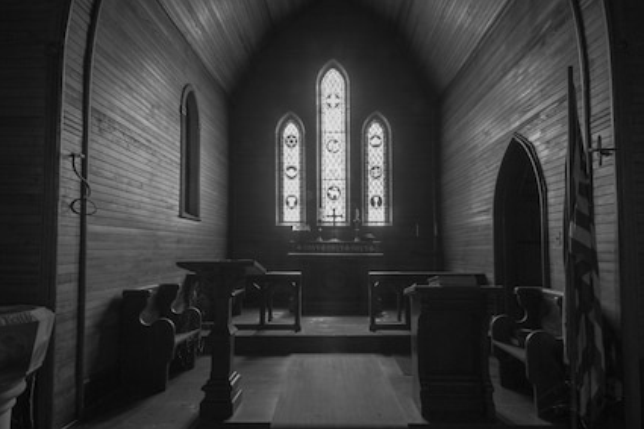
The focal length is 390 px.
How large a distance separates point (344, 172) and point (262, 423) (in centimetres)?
577

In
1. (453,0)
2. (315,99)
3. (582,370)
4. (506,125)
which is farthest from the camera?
(315,99)

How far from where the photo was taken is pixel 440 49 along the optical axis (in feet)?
21.6

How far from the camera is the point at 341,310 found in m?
6.27

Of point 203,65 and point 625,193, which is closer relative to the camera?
point 625,193

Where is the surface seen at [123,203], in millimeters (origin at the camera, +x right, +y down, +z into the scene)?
(-1941, -100, 3899)

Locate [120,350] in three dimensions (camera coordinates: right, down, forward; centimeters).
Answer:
(-190, 129, 371)

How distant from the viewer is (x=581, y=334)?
254cm

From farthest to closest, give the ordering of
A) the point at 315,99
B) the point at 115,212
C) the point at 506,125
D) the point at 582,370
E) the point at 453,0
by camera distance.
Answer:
the point at 315,99, the point at 453,0, the point at 506,125, the point at 115,212, the point at 582,370

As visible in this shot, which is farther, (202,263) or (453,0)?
(453,0)

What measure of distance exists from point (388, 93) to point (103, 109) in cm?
567

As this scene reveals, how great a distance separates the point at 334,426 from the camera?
9.03 feet

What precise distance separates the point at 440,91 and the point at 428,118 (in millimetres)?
567

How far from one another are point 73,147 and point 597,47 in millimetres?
4078

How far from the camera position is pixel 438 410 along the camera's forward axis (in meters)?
2.79

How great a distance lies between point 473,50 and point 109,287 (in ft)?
18.1

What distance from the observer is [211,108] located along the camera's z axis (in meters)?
6.82

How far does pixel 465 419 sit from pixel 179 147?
15.4 feet

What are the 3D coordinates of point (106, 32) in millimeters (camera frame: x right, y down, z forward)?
(-1993, -1686, 3751)

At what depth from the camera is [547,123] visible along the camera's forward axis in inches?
145

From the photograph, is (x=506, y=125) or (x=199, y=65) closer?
(x=506, y=125)

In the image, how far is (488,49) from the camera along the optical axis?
5.14 metres

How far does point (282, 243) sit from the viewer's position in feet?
25.4
